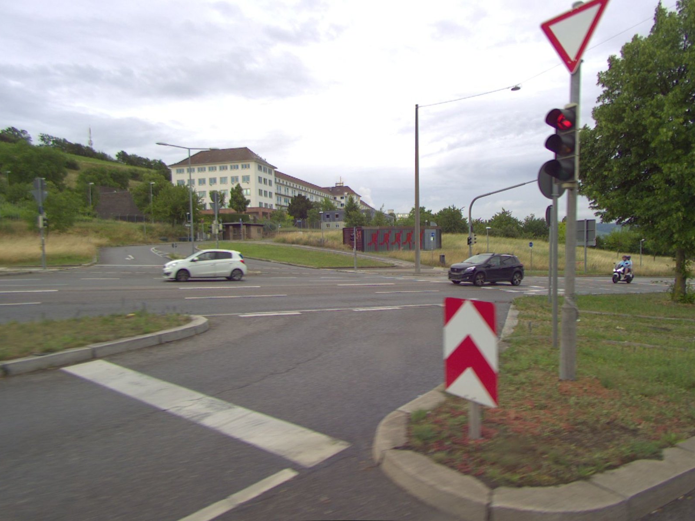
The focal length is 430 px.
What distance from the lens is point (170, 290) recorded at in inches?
525

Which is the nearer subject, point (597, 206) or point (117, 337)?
point (117, 337)

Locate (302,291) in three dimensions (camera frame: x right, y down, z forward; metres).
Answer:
(-1.46, 0.97, 13.99)

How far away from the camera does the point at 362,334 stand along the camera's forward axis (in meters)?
7.55

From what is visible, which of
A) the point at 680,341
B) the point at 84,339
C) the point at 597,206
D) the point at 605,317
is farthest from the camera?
the point at 597,206

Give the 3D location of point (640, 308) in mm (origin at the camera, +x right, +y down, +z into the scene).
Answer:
(7904, 1254, 11466)

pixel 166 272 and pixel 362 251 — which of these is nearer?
pixel 166 272

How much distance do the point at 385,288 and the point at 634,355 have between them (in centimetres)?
1024

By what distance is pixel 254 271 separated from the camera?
21.1 m

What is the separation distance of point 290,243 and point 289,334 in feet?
136

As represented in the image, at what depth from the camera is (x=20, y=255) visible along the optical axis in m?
25.6

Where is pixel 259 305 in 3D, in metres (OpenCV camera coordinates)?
(-2.23, 1.11, 10.91)

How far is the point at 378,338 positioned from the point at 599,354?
130 inches

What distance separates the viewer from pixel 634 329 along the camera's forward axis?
340 inches

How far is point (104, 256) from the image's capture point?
3176cm

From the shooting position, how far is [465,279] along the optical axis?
20973mm

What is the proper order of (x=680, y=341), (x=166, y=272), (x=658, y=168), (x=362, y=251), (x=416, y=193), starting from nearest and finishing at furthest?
(x=680, y=341)
(x=658, y=168)
(x=166, y=272)
(x=416, y=193)
(x=362, y=251)

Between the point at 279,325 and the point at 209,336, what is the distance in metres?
1.43

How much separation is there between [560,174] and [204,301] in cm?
933

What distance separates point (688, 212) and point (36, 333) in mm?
16088

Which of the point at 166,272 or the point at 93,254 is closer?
the point at 166,272

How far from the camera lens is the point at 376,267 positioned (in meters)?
32.8

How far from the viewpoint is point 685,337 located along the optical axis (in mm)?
7623
